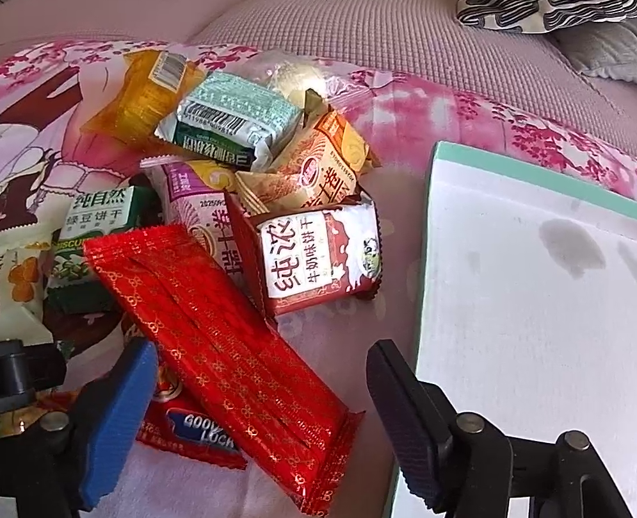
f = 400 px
**Question:** Give me the depth of the long red wafer pack seen at (219, 345). Measure in centimeters.
**Answer:** About 12.9 cm.

**Question:** Need the camera-distance difference: the point at (157, 121) minus the mint-green pack seen at (232, 120). Measure in centimeters.
**Answer:** About 3.4 cm.

**Question:** Compute the depth of the point at (319, 142) in camera coordinates. Measure in centimeters.
**Answer:** About 20.2 cm.

**Question:** which of the orange bag seen at (143, 100) and the red-and-white milk biscuit pack seen at (315, 261) does the camera see from farther away
**Answer:** The orange bag.

